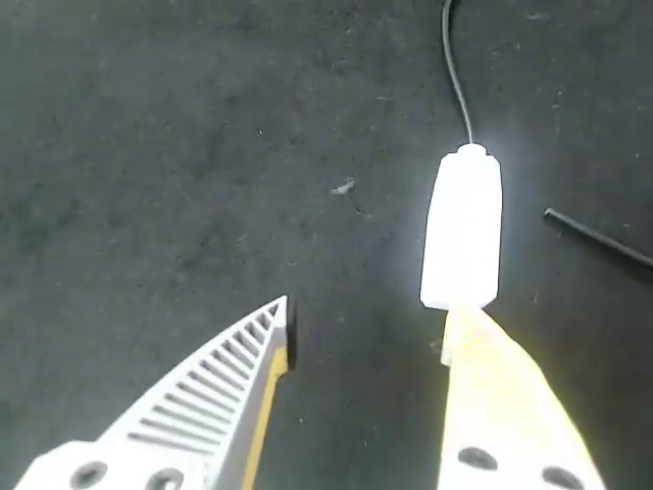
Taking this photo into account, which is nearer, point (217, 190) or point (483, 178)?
point (483, 178)

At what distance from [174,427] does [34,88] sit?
0.590ft

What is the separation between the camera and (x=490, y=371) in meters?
0.10

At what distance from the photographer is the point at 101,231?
182 millimetres

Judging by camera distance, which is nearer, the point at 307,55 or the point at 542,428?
the point at 542,428

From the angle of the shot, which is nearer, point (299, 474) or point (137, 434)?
point (137, 434)

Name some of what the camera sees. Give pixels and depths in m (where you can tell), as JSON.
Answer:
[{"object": "white plug", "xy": [463, 231], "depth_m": 0.142}, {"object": "thin black cord", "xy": [452, 70]}]

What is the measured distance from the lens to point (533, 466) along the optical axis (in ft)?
0.23

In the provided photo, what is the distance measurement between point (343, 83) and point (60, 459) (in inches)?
6.25

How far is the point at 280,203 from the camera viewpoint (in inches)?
7.00

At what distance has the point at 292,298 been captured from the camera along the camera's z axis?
0.556ft

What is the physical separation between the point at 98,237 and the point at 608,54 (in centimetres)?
21.0

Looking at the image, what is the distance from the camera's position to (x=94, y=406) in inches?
6.57

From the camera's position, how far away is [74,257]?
180mm

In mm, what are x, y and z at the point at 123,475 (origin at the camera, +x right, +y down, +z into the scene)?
(-28, 34, 68)

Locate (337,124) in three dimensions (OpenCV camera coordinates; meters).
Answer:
(0.008, -0.046, 0.183)

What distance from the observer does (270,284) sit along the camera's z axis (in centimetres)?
17.1

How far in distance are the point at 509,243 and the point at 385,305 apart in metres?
0.05
